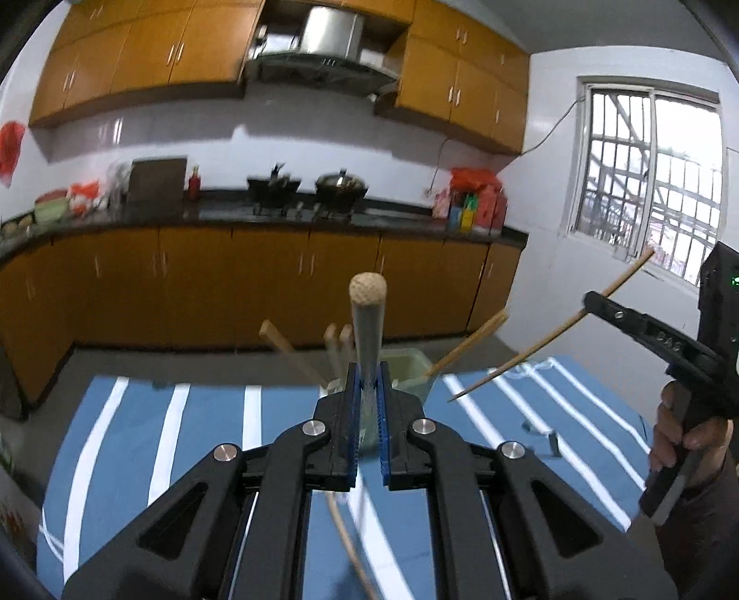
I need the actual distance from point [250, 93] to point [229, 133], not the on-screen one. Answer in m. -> The distance is about 0.30 meters.
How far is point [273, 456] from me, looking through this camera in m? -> Approximately 0.06 meters.
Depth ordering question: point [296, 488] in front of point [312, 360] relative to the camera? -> yep
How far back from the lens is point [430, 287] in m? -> Maybe 1.74 meters.
